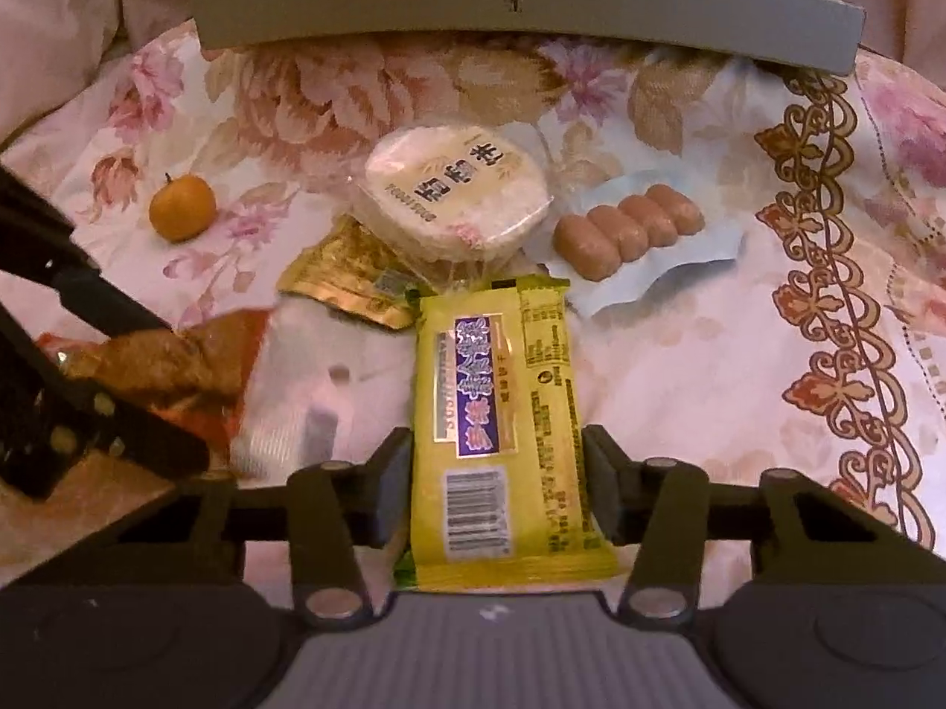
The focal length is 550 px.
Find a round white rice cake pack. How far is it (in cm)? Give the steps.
Position in the image: (455, 192)
Endpoints: (359, 191), (550, 195)
Apparent span = √((550 − 359)² + (195 − 191)²) = 191 px
Physical span ≈ 7.4 cm
Depth = focal length × physical span / apparent span = 550 × 7.4 / 191 = 21.3 cm
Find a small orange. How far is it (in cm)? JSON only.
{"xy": [181, 208], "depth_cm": 23.6}
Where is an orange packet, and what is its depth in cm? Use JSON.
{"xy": [158, 367], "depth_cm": 16.0}
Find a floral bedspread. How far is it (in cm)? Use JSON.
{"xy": [828, 315], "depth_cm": 19.6}
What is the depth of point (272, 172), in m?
0.277
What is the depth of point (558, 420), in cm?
13.9
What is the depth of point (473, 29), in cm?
23.5
